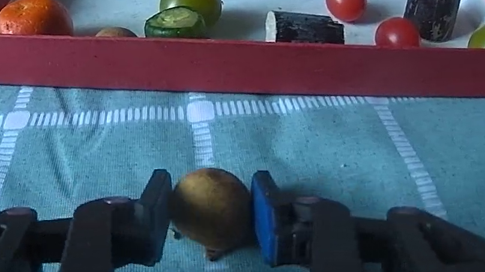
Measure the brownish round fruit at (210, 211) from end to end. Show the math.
Actual size ~ 2.5 cm
Edges: (188, 238), (239, 180)
Apparent size = sqrt((239 - 188)**2 + (238 - 180)**2) = 77 px
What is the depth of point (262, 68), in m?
0.204
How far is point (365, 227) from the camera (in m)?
0.093
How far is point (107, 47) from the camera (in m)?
0.201
